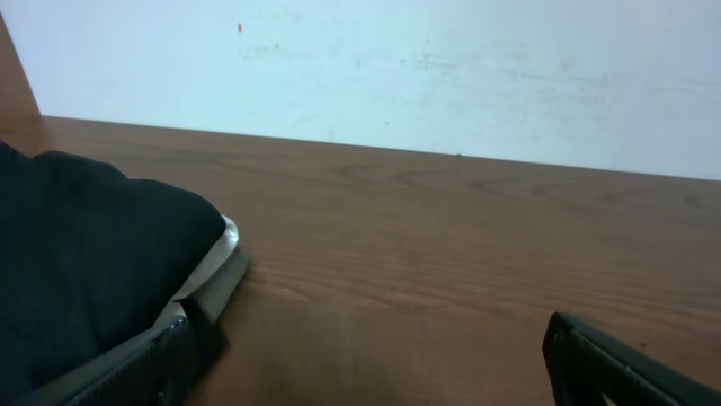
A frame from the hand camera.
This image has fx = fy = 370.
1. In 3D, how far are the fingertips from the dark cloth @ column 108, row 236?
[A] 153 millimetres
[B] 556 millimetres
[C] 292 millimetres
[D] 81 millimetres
A
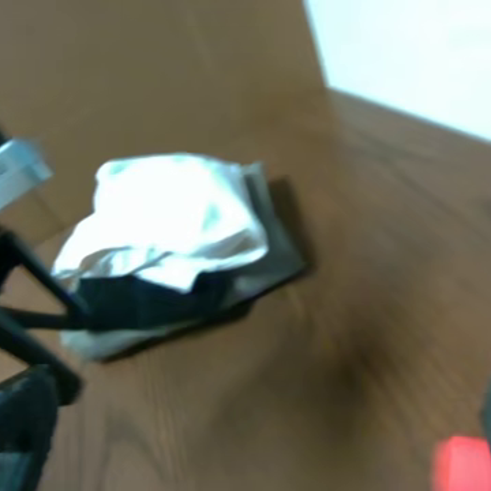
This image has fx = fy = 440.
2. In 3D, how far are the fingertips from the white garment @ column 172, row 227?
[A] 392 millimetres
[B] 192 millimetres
A
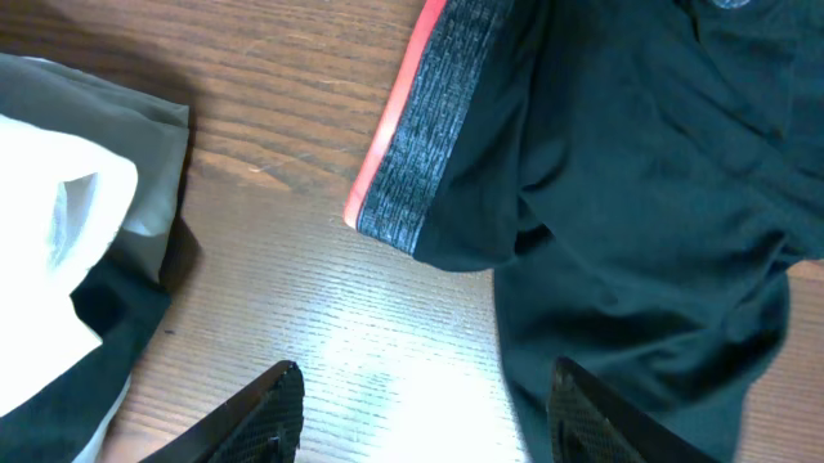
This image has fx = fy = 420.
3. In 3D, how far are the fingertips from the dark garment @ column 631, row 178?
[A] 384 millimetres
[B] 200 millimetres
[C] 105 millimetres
B
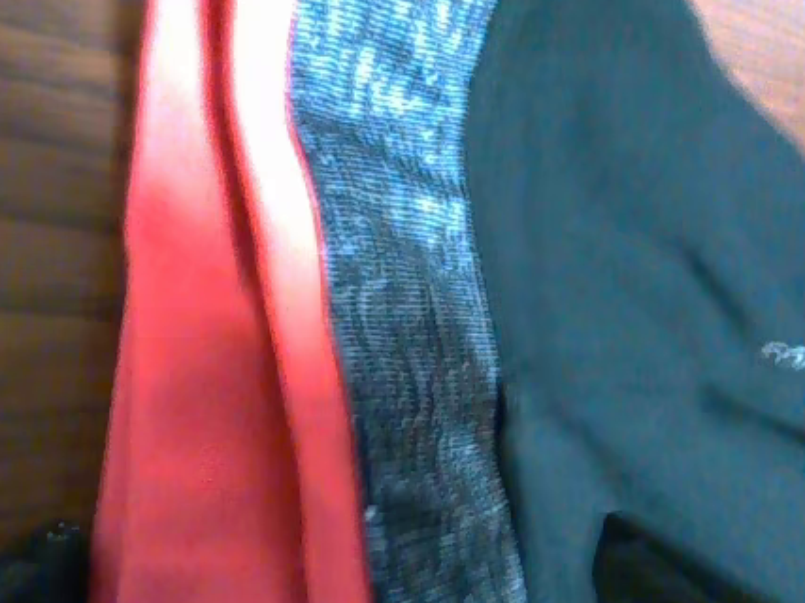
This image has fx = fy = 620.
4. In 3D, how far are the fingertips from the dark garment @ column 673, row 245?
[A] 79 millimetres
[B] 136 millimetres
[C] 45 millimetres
B
